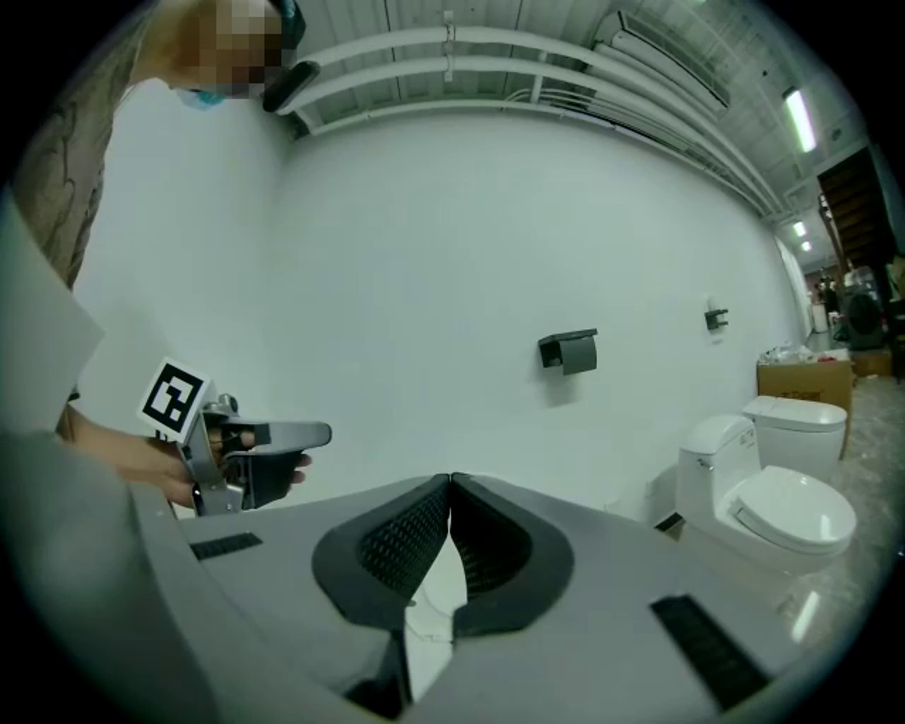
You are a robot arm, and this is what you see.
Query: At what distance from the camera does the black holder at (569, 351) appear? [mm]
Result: About 609mm from the camera.
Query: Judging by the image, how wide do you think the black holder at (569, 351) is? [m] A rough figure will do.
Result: Best guess: 0.18m.
